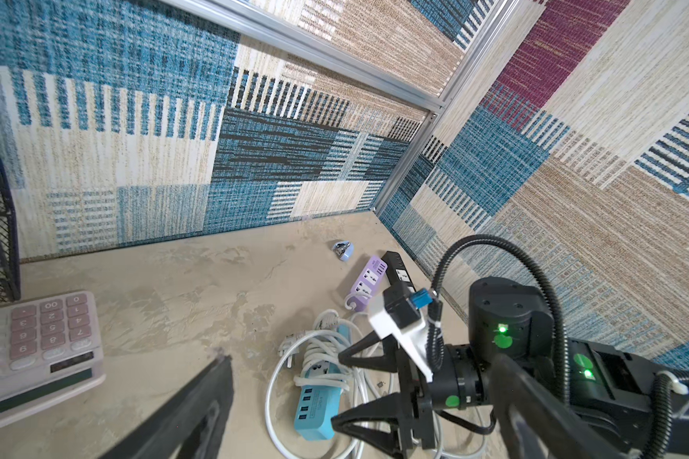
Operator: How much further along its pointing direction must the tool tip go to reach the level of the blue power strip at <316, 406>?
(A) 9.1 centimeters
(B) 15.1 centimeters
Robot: B
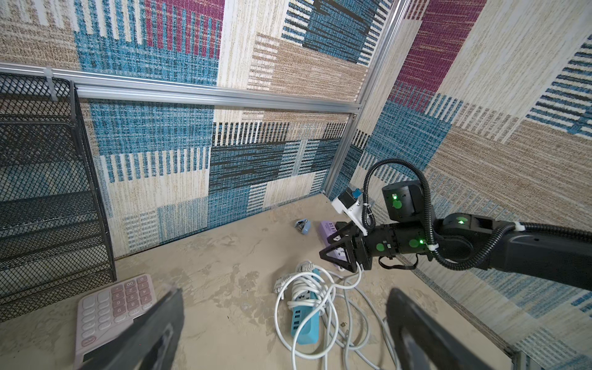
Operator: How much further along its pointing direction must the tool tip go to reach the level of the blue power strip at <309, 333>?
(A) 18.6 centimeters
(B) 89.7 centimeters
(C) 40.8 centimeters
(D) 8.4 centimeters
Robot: A
